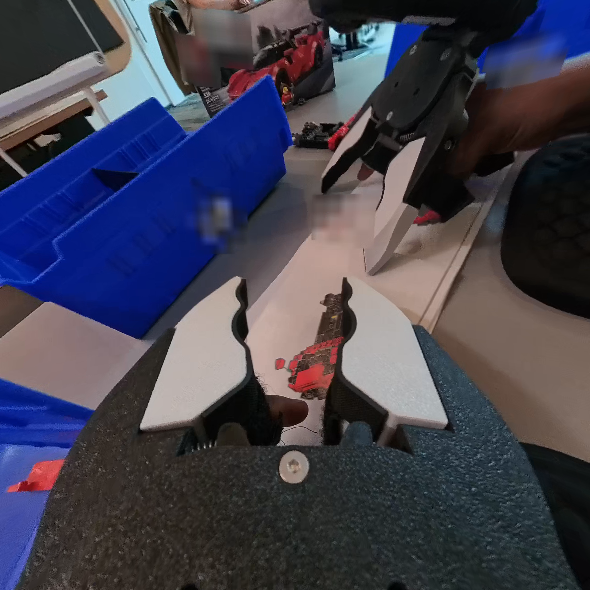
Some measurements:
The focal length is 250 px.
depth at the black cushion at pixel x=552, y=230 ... 163 millimetres
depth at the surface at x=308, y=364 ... 170 millimetres
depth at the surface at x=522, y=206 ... 185 millimetres
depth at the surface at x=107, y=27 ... 346 millimetres
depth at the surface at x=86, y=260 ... 167 millimetres
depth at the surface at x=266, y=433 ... 146 millimetres
